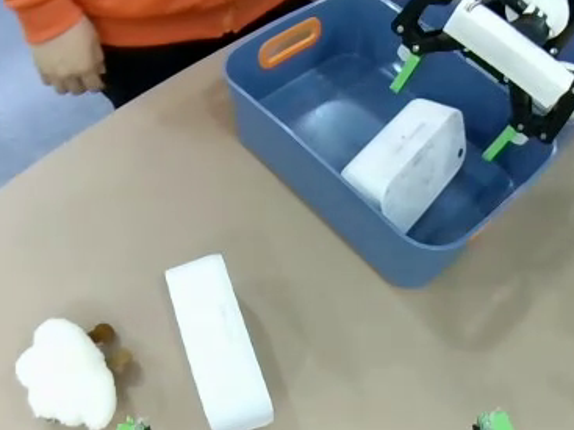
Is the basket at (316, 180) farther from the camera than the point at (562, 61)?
no
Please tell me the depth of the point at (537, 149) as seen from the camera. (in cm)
about 50.2 centimeters
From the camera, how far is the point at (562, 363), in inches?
about 18.5 inches
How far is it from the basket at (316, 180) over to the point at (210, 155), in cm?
about 13.7 centimeters
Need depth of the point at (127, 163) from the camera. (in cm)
about 56.9 centimeters
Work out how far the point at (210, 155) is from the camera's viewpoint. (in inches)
about 22.6 inches
